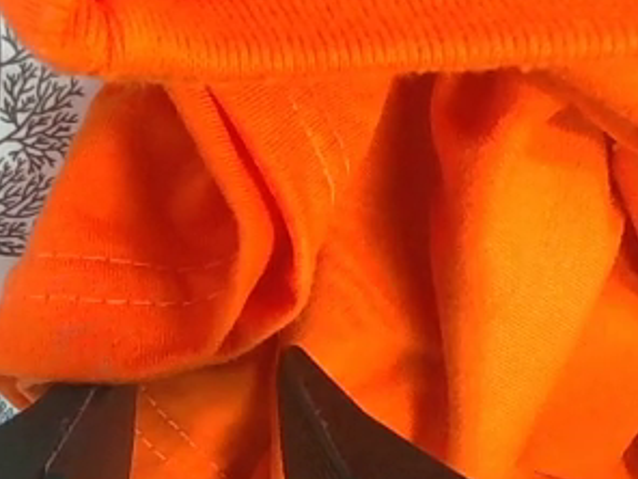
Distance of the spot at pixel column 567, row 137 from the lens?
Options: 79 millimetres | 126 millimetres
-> 126 millimetres
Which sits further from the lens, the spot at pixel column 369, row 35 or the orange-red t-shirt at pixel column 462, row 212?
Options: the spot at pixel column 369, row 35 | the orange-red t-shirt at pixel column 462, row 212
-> the orange-red t-shirt at pixel column 462, row 212
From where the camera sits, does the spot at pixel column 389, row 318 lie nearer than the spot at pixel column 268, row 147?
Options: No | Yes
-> No
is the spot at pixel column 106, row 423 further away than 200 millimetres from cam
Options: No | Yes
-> No
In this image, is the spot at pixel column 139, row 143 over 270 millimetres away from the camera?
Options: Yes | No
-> No
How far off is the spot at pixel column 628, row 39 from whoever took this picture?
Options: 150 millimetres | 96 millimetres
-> 96 millimetres
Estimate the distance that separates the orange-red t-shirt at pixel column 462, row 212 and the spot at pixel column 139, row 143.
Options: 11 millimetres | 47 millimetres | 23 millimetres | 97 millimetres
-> 47 millimetres
